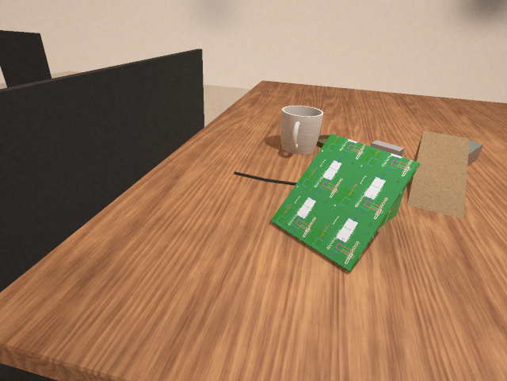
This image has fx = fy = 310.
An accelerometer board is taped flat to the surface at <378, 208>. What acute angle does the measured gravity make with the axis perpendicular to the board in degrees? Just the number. 42
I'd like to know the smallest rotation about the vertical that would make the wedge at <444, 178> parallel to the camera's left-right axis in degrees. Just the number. 63
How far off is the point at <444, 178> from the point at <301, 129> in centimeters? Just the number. 26
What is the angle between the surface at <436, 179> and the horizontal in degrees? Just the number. 22
